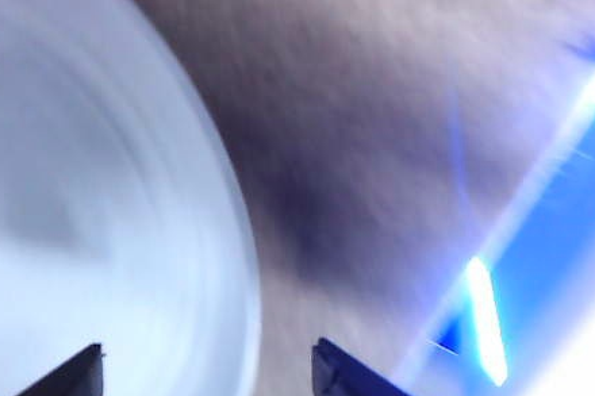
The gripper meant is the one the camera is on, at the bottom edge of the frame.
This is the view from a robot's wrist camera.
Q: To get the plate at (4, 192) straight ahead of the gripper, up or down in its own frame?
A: Up
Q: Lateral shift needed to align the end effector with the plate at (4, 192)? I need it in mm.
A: Left by 56 millimetres
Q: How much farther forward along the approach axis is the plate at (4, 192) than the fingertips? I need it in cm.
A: 5.5 centimetres
